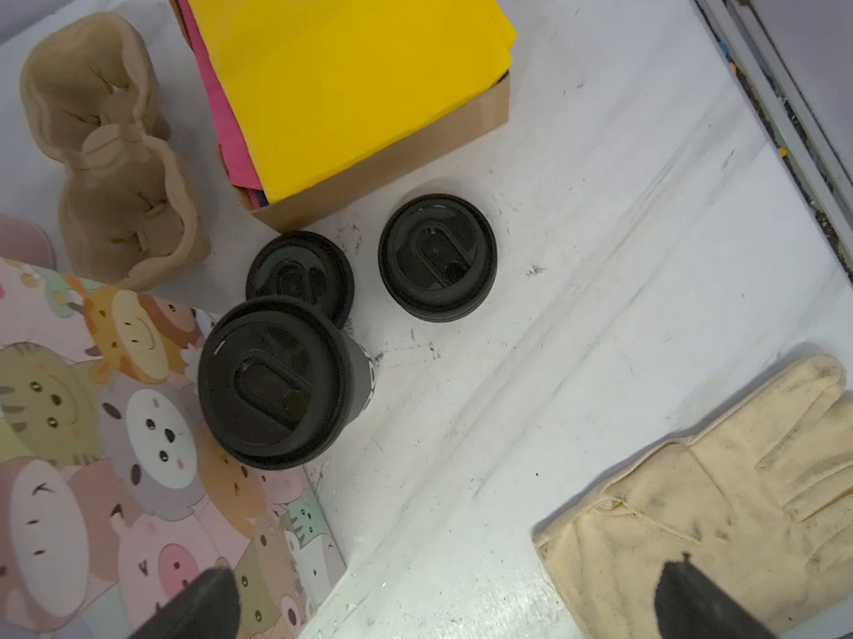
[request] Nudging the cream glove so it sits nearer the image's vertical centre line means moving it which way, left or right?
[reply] Left
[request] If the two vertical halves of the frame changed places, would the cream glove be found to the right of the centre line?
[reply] No
